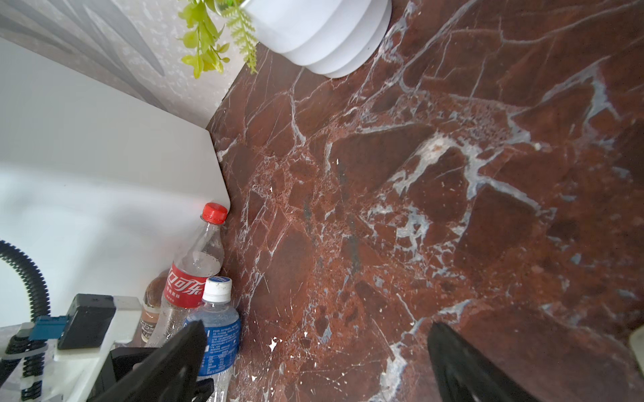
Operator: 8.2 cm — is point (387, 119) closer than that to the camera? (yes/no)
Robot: no
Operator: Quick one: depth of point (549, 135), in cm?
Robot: 12.9 cm
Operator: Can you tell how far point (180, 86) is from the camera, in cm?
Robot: 42.0 cm
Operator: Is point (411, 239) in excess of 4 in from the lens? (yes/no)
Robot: yes
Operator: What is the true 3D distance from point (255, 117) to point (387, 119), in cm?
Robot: 21.3 cm
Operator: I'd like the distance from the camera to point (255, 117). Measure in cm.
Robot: 33.8 cm
